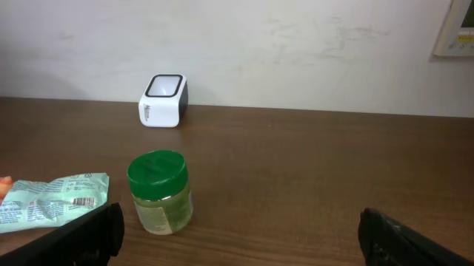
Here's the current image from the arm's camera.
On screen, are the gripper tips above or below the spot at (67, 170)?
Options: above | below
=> below
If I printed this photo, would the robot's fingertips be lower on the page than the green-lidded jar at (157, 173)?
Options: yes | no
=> yes
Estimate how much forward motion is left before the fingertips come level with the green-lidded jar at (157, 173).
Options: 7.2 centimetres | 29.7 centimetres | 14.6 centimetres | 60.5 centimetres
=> 14.6 centimetres
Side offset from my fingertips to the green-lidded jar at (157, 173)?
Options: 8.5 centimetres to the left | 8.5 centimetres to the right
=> 8.5 centimetres to the left
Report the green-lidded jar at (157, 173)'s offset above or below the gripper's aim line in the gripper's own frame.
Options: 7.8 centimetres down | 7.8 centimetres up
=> 7.8 centimetres down
